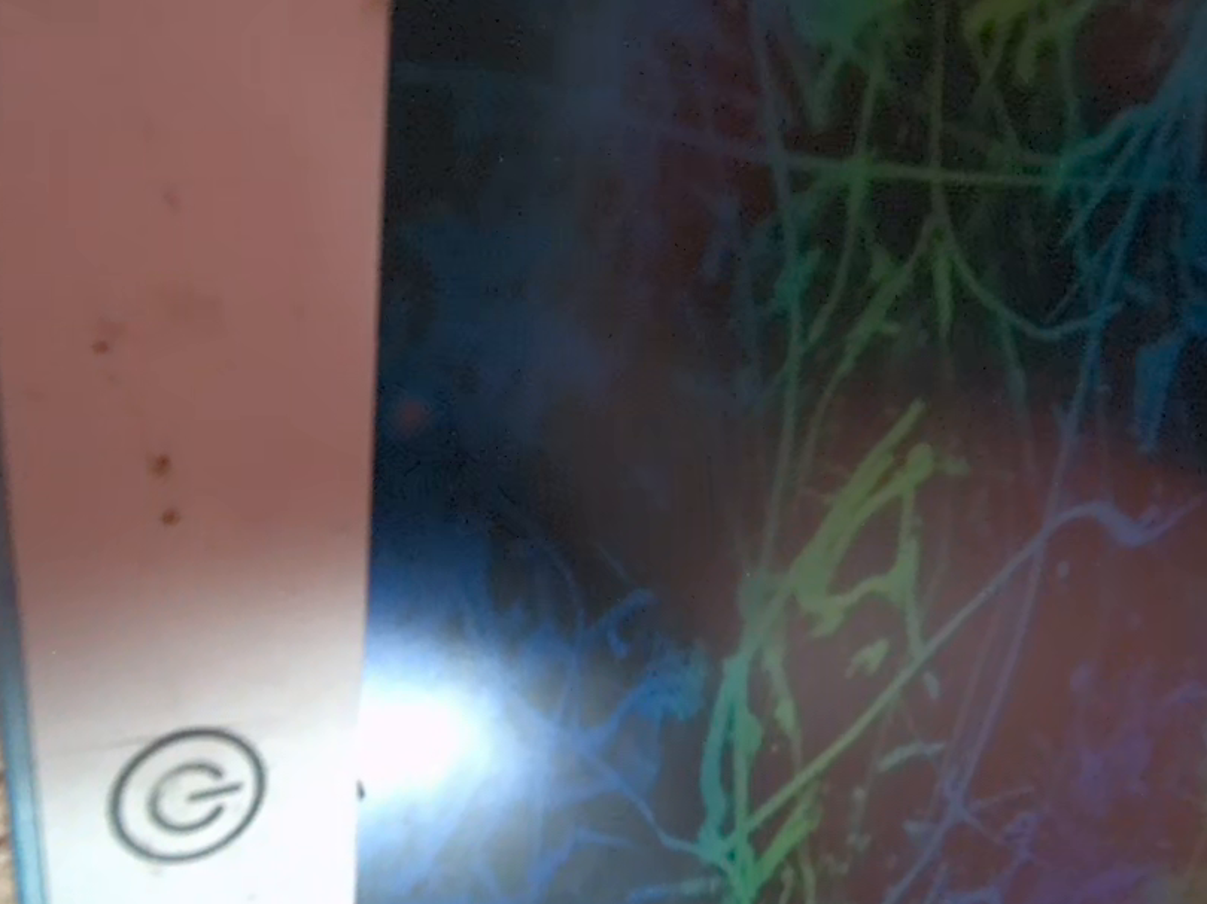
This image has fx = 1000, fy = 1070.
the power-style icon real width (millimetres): 13
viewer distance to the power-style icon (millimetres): 89
